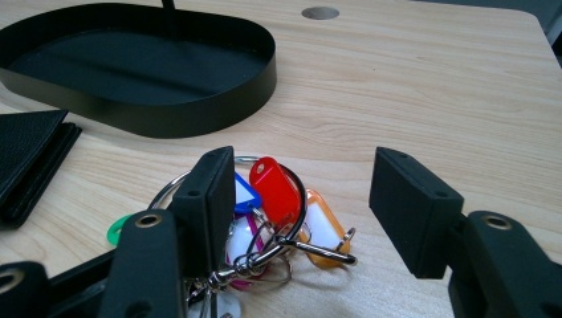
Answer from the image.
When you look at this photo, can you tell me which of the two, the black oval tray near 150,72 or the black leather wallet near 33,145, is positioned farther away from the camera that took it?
The black oval tray.
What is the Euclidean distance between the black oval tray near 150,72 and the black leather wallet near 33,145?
Roughly 12.2 cm.
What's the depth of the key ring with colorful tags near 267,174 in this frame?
Roughly 16.7 cm.
